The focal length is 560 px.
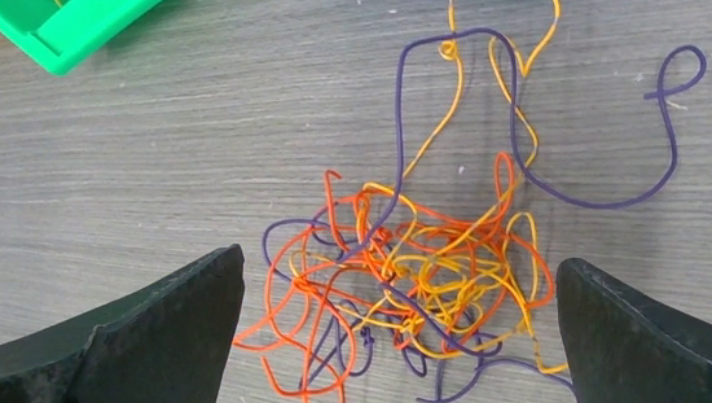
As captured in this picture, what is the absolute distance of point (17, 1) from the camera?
0.37 meters

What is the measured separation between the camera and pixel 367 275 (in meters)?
0.28

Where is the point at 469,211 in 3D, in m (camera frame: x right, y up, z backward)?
(0.054, -0.005, -0.260)

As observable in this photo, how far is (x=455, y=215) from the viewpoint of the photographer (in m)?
0.26

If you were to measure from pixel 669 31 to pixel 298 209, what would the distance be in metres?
0.20

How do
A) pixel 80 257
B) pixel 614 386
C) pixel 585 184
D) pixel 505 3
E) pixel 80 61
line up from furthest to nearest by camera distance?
pixel 80 257 → pixel 80 61 → pixel 505 3 → pixel 585 184 → pixel 614 386

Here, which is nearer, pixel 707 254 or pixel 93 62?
pixel 707 254

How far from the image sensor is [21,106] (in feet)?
1.47

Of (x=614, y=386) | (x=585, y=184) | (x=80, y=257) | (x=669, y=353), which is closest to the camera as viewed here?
(x=669, y=353)

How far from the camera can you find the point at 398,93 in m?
0.28

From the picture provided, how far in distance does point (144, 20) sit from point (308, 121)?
0.15 metres

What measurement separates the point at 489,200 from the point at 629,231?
0.06 meters

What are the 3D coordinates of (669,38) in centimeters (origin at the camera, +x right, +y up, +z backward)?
(13.0, 6.7, -21.9)

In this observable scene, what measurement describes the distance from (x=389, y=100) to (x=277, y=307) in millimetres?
127

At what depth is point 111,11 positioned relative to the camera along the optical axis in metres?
0.34

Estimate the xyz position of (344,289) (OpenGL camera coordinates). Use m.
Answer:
(-0.005, -0.046, -0.292)

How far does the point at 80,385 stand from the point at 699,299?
8.50 inches

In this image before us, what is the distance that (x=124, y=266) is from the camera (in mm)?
379

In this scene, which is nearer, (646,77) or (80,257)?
(646,77)

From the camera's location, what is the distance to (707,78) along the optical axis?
0.692ft

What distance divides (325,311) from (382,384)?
48 millimetres

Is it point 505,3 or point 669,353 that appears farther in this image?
point 505,3

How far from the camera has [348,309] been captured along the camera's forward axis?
11.37 inches
